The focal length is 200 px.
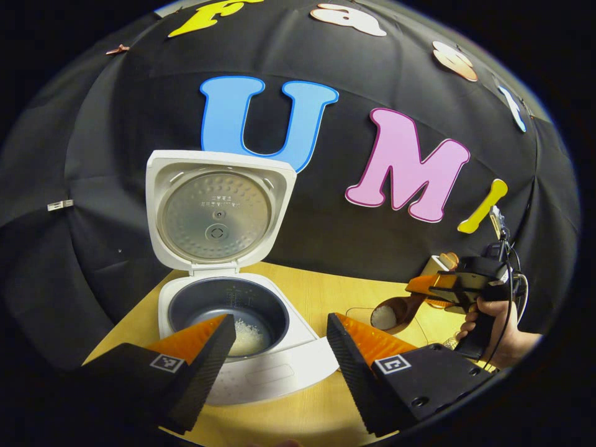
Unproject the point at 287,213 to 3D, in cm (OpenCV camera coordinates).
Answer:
(-3.1, -3.3, 56.2)

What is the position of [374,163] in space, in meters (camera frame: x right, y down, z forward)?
(0.200, -0.175, 0.467)

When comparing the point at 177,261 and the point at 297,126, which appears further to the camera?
the point at 297,126

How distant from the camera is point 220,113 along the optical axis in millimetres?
398

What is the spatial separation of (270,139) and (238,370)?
0.507 meters

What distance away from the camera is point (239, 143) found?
0.443 meters

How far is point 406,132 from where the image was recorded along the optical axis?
0.411m

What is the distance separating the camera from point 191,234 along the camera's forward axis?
1.017 feet

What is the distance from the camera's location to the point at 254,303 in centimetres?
38.4

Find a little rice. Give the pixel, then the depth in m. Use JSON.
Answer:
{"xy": [249, 338], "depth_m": 0.335}

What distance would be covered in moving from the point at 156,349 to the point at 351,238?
0.596 m

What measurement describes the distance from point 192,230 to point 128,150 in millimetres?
467

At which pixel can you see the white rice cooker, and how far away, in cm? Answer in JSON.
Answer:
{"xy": [264, 372], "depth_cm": 16.1}

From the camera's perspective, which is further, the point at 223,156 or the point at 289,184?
the point at 289,184

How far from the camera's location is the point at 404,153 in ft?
1.456

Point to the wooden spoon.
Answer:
[392,313]

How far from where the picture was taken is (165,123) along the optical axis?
39.5 centimetres

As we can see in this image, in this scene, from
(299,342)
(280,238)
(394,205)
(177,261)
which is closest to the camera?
(299,342)

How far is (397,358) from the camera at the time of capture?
6.4 cm

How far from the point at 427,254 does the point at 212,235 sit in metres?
0.730
